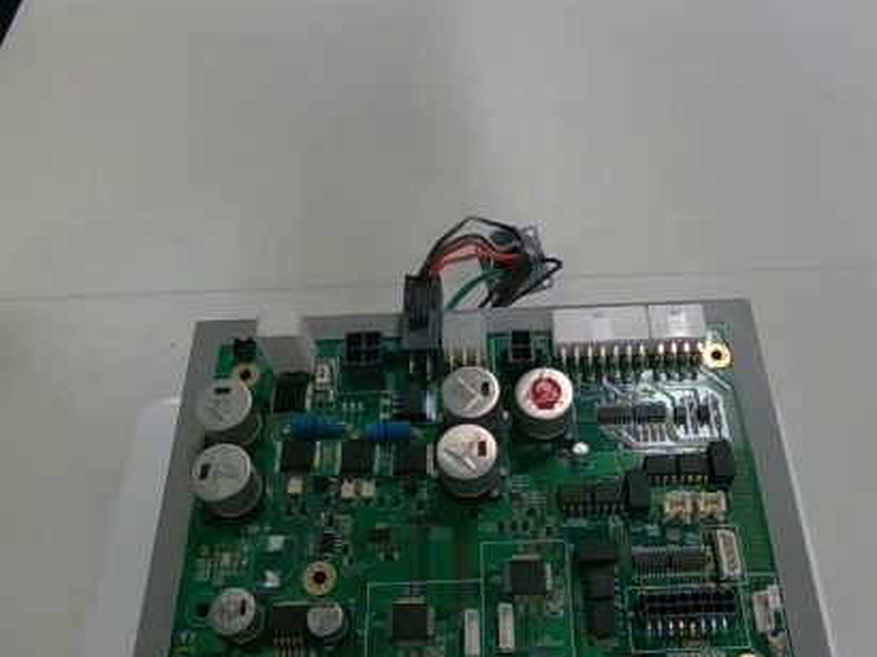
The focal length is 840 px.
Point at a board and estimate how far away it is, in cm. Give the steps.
Position in the image: (630, 591)
Edges: (183, 567), (772, 548)
Span in pixels = sqrt((772 - 183)^2 + (567 - 548)^2) = 589 px
Physical span: about 17.1 cm
Depth = focal length * physical span / span in pixels = 840 * 17.1 / 589 = 24.4 cm
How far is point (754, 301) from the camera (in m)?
0.46
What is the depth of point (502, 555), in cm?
24.4
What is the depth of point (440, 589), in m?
0.24
